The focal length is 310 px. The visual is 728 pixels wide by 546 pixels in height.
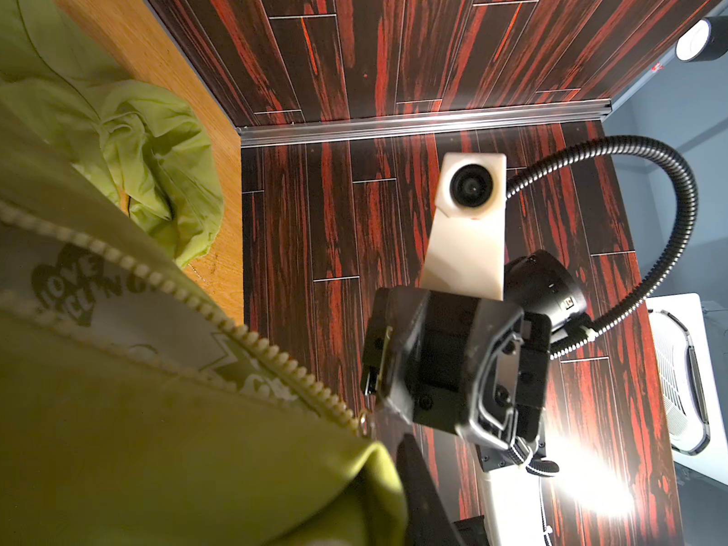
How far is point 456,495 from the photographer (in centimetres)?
65.3

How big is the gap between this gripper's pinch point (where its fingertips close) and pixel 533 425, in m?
0.110

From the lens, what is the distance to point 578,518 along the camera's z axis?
64.3 centimetres

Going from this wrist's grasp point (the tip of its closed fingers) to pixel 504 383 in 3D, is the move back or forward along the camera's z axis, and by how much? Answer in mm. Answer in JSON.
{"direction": "forward", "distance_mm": 53}

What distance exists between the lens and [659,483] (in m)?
0.647

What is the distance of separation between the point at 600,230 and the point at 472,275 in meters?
0.767

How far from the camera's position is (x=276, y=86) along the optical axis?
64.9cm

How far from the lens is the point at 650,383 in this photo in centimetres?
67.6

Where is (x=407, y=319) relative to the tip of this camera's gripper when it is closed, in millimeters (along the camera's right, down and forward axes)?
(18, -32, 50)

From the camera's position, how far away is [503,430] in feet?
0.460

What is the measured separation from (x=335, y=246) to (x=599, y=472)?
0.767 meters

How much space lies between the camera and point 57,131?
25.0cm

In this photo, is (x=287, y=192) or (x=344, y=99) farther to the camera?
(x=287, y=192)

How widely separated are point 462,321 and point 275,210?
687mm

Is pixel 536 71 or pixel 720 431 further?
pixel 720 431

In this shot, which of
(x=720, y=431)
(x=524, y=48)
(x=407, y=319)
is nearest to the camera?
(x=407, y=319)

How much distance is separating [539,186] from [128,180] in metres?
0.816

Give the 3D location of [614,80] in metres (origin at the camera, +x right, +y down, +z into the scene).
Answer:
(0.582, -0.418, 0.695)

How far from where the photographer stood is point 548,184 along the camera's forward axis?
0.757m

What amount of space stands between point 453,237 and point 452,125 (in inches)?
28.20

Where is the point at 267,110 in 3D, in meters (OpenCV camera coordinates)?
(-0.218, -0.348, 0.718)

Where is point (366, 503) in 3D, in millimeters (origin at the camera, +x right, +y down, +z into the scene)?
(1, 46, 64)

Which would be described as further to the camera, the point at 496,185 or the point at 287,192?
the point at 287,192

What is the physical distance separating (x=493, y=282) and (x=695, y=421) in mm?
2543

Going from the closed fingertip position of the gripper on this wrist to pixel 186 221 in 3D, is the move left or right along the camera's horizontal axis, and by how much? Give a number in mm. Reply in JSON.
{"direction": "left", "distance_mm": 227}

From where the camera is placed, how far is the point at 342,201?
76.8cm

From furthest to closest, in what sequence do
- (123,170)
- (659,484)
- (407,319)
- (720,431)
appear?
(720,431)
(659,484)
(123,170)
(407,319)
